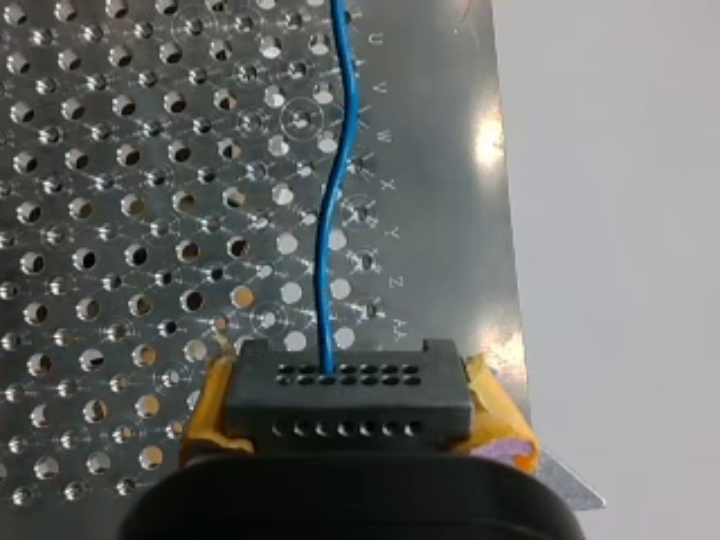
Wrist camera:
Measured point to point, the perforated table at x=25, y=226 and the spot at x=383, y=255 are 6 in apart.
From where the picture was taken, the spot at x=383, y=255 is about 11 in away.
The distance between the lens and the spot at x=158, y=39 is 11 in.
